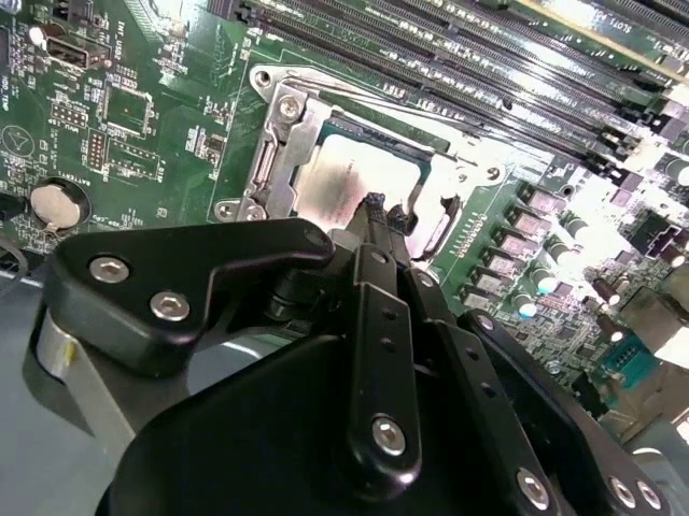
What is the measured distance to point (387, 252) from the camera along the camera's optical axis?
0.125m

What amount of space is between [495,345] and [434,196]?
7.1 cm

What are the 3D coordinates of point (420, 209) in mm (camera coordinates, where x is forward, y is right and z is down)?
(166, 30, -18)

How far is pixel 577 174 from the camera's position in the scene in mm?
167

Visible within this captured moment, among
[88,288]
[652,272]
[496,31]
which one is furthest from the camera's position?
[652,272]

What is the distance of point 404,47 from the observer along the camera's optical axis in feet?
0.473

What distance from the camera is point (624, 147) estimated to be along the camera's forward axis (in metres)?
0.148

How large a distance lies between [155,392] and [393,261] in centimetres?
7.3

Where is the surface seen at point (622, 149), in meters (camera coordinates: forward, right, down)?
(0.148, 0.098, -0.037)

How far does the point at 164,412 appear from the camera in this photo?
61mm

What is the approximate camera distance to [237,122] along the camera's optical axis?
161 mm

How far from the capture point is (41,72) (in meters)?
0.155

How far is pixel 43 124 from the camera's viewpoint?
0.164m

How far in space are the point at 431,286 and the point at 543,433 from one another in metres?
0.046

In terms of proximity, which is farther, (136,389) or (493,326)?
(493,326)

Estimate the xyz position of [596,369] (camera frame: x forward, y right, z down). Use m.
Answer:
(0.216, 0.130, 0.058)

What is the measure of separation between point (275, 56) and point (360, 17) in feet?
0.105

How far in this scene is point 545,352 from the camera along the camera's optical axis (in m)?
0.212

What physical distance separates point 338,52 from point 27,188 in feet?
0.464

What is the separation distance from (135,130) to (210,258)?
4.18 inches

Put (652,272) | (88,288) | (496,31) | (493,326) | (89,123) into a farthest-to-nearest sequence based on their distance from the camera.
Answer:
(652,272)
(89,123)
(496,31)
(493,326)
(88,288)

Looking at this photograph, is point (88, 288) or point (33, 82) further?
point (33, 82)

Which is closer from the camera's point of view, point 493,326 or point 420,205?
point 493,326
